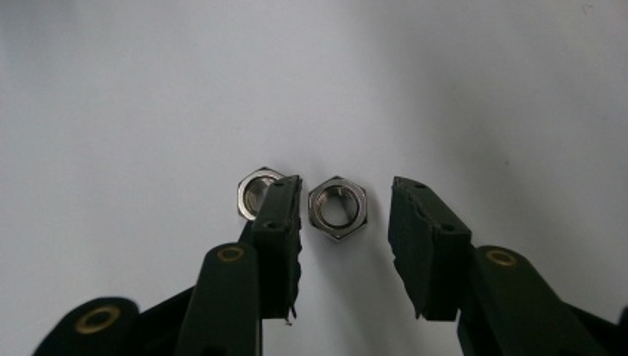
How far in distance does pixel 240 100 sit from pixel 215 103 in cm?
1.2

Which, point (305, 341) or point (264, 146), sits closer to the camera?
point (305, 341)

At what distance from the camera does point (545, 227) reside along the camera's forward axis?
115mm

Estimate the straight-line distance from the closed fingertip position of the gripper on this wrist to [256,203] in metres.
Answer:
0.03

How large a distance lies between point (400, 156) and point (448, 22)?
2.58 inches

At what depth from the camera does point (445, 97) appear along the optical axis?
13.2 cm

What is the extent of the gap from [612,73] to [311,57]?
12.1 centimetres

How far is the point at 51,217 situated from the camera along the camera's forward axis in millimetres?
139

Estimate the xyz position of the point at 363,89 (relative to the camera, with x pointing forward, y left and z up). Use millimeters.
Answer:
(137, -21, 37)

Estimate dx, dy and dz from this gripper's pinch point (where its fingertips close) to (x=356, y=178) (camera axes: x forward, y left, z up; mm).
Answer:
(15, -8, 6)

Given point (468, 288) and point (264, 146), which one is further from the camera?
point (264, 146)

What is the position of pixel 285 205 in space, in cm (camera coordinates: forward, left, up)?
(8.3, 0.7, -0.7)

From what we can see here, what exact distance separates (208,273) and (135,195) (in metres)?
0.10

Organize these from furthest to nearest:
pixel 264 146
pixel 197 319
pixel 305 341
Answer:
pixel 264 146, pixel 305 341, pixel 197 319

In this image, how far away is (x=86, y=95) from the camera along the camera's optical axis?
154 millimetres

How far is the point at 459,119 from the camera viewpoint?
5.06 inches

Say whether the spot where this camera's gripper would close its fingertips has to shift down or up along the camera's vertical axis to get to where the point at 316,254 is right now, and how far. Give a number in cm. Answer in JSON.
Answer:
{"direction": "down", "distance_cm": 2.2}

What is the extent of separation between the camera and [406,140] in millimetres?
129

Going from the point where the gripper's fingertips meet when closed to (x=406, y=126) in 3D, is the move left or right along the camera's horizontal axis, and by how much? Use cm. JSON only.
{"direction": "right", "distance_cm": 2.9}

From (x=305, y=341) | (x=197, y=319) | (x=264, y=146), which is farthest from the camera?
(x=264, y=146)

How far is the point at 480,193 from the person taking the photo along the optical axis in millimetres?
121

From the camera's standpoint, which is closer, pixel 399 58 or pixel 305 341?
pixel 305 341

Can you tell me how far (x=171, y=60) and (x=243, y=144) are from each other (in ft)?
0.19

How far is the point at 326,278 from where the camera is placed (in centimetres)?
11.9

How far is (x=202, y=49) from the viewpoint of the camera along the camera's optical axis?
0.15 meters

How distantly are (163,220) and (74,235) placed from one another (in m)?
0.04

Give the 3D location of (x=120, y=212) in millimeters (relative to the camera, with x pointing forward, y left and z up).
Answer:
(136, 82, -15)
